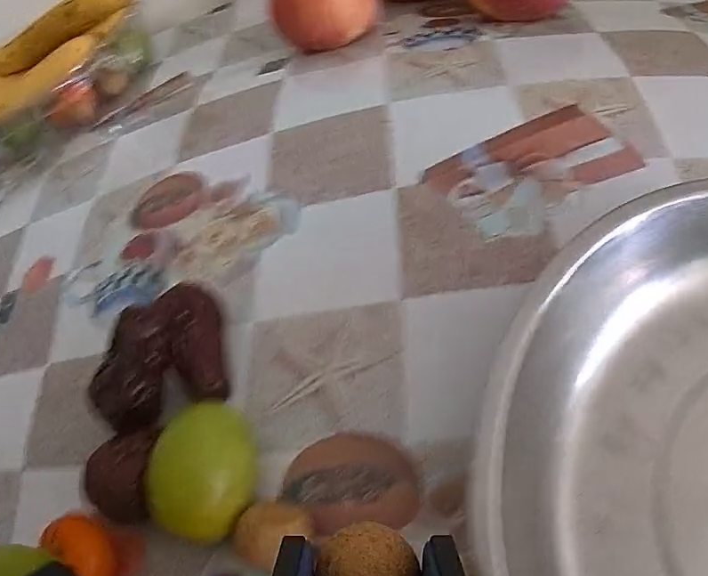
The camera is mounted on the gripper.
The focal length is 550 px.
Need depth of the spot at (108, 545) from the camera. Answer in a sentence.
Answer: The z-distance from the camera to the spot at (108, 545) is 17.3 centimeters.
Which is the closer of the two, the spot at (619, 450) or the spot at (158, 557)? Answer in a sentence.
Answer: Between the spot at (158, 557) and the spot at (619, 450), the nearer to the camera turns out to be the spot at (619, 450).
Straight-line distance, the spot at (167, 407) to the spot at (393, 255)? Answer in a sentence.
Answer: The real-world distance between the spot at (167, 407) and the spot at (393, 255) is approximately 11.3 centimeters.
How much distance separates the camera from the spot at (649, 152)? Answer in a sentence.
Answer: From where the picture was taken, the spot at (649, 152) is about 21.9 centimeters away.
